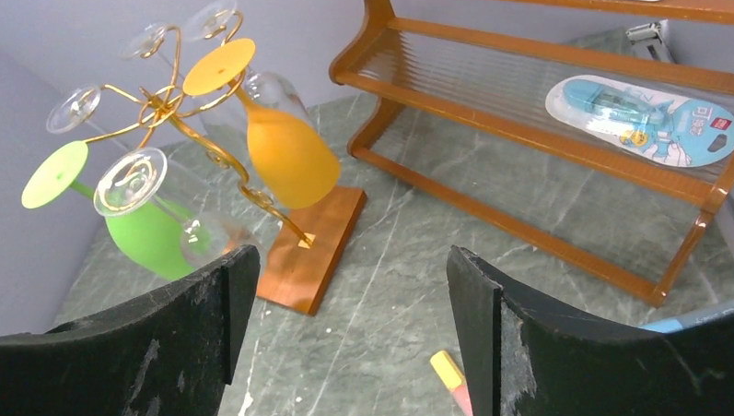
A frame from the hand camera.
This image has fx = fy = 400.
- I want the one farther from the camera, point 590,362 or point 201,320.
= point 201,320
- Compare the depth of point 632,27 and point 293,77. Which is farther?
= point 293,77
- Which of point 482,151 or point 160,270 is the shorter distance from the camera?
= point 160,270
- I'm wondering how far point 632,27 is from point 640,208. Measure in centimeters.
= 34.8
